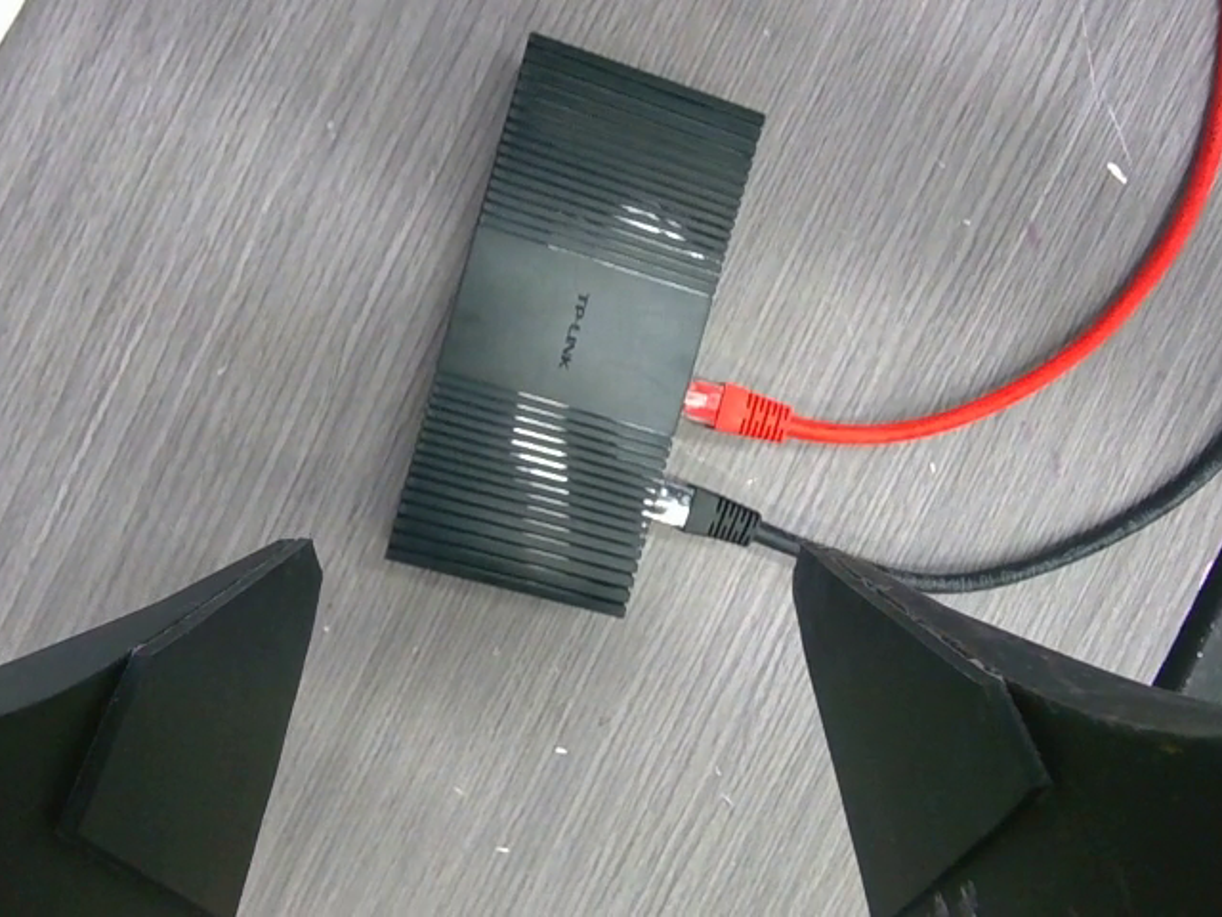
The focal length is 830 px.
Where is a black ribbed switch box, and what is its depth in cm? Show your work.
Position in the image: (627, 151)
Opposite edges: (503, 586), (647, 75)
Size in the image = √((647 − 503)² + (586 − 75)²) = 531 px
Physical size ≈ 13.7 cm
Depth = focal length × physical size / size in the image = 830 × 13.7 / 531 = 21.4 cm
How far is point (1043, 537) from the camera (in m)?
0.265
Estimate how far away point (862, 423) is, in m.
0.254
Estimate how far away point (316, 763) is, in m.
0.237
